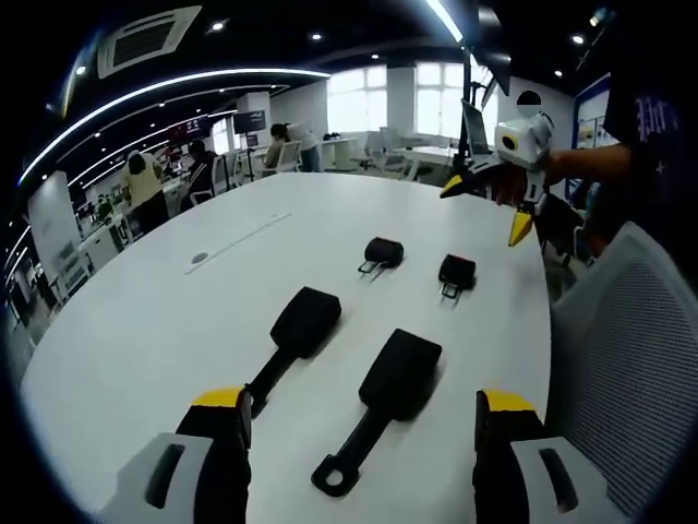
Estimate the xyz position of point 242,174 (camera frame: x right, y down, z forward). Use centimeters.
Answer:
(-175.3, -157.8, 287.0)

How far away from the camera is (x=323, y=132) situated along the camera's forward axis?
443.4cm

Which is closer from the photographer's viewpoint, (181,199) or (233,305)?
(233,305)

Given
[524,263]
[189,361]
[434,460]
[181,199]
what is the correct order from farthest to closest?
[181,199] → [524,263] → [189,361] → [434,460]

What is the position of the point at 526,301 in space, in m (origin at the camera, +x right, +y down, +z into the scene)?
(0.236, 0.031, 0.267)

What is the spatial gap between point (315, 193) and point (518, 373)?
0.663m

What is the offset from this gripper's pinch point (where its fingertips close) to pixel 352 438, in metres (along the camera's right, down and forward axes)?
(-0.009, 0.062, 0.031)

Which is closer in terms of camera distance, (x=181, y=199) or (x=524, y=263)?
(x=524, y=263)

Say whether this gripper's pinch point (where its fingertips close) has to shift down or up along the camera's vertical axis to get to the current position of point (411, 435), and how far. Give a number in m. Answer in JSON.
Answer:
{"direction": "down", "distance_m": 0.069}

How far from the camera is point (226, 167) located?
71.25 inches

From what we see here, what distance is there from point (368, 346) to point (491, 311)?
164mm

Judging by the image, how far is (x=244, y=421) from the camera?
75 millimetres

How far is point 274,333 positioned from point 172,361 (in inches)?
5.98

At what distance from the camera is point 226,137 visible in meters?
4.404

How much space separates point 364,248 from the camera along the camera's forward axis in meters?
0.383

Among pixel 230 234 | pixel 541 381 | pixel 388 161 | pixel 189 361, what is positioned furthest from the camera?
pixel 388 161

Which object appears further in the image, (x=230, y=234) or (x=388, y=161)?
(x=388, y=161)

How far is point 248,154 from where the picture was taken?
267.2 centimetres

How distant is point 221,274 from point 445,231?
42.0 centimetres

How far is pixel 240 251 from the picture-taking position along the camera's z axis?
39.5cm

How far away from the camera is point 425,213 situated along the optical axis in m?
0.506

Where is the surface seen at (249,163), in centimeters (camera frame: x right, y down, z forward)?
(-157.2, -165.4, 270.4)

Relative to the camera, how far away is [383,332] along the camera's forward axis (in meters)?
0.245

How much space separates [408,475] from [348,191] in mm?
673

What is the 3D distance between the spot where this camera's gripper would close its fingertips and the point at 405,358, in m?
0.079

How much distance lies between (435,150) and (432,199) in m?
2.103

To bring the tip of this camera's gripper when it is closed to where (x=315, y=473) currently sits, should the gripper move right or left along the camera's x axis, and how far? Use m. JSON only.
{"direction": "left", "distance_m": 0.037}
